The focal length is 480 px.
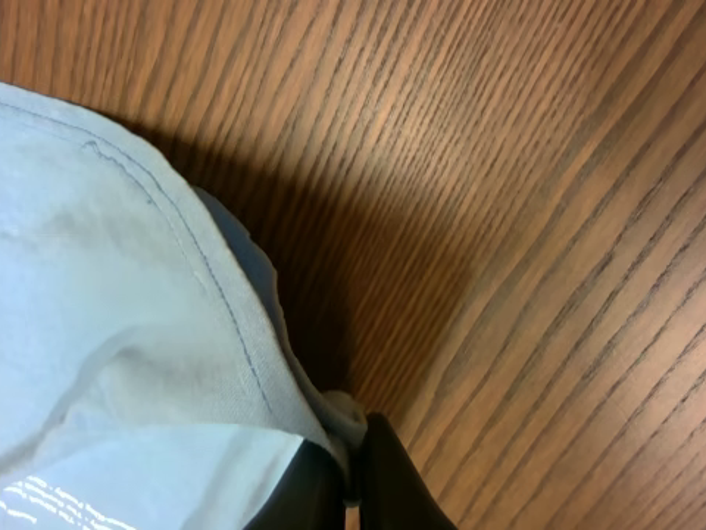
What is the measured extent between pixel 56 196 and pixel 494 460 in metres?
0.227

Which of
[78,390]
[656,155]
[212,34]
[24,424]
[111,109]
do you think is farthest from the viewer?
[24,424]

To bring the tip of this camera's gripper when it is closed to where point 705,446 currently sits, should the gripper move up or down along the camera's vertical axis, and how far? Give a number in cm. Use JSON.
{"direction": "down", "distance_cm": 3.0}

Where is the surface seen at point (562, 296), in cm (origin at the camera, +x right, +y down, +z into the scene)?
(7.4, 1.1, 16.9)

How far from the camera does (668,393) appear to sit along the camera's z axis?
0.552 feet

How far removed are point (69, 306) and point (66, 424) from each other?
0.240 feet

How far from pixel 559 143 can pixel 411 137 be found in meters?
0.049

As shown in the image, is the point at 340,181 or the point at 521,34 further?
the point at 340,181

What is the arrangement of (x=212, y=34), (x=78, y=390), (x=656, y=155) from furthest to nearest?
(x=78, y=390) → (x=212, y=34) → (x=656, y=155)

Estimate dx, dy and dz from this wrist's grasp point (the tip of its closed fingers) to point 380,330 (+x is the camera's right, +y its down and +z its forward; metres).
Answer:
(0.012, -0.008, 0.098)

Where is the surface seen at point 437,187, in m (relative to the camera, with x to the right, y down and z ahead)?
(0.030, -0.027, 0.170)

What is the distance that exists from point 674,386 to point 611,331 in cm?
2.9

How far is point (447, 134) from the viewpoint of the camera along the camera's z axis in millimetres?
163

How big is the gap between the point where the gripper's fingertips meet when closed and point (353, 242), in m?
0.100

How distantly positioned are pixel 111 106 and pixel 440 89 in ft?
0.448

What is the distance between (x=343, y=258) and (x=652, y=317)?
0.364 feet

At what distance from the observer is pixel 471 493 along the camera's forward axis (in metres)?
0.203

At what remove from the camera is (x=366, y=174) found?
6.91 inches

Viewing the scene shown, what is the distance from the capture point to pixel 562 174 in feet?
0.515

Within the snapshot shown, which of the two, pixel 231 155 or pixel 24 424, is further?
pixel 24 424

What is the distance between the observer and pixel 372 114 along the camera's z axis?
169 mm

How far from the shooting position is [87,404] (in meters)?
0.251

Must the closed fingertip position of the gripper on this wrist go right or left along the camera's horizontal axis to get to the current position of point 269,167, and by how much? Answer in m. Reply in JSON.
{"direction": "left", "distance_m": 0.032}

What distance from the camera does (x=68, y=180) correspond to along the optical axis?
0.705 feet

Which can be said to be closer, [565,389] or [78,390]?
[565,389]

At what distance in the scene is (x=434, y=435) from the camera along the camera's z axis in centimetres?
20.0

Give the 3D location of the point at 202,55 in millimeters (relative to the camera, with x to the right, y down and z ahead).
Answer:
(-57, -80, 180)
